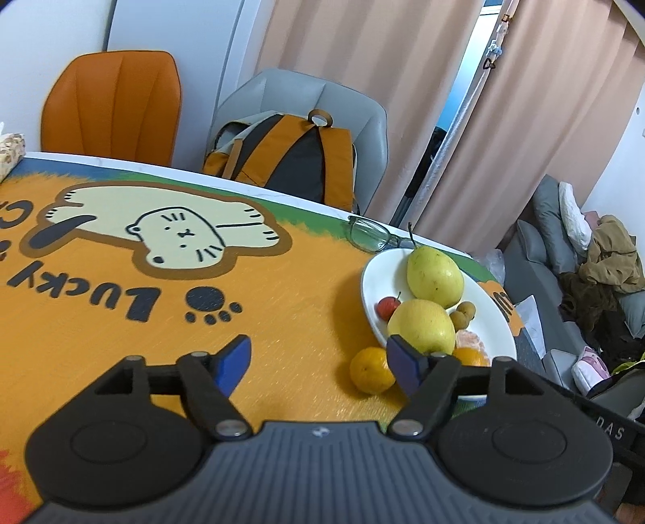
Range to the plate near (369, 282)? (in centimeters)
around 29.9 centimeters
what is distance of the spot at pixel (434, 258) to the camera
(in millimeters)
around 323 millimeters
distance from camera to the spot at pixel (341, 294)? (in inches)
around 12.9 inches
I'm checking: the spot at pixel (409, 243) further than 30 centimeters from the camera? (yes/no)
yes
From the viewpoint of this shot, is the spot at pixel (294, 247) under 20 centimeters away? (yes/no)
no
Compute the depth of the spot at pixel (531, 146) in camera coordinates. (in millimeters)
around 1359 millimeters
